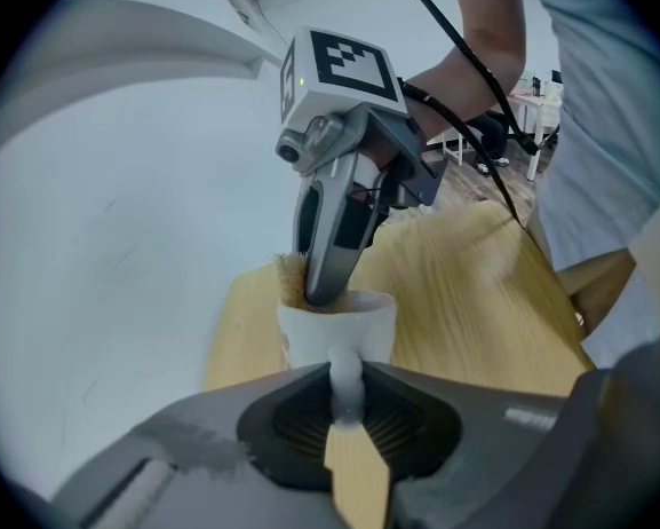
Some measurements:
What is the direct line distance between the spot at (x=270, y=117) and the spot at (x=315, y=237) in centimetres?
126

From this vantage point, how far off is the spot at (x=315, y=237) in centimetres?
11

Which of the spot at (x=270, y=117) and the spot at (x=207, y=339) is at the greater distance from the camera?
spot at (x=270, y=117)

Taking 20 centimetres as the threshold, is the spot at (x=362, y=120) beyond it from the camera? Yes or no?
No.

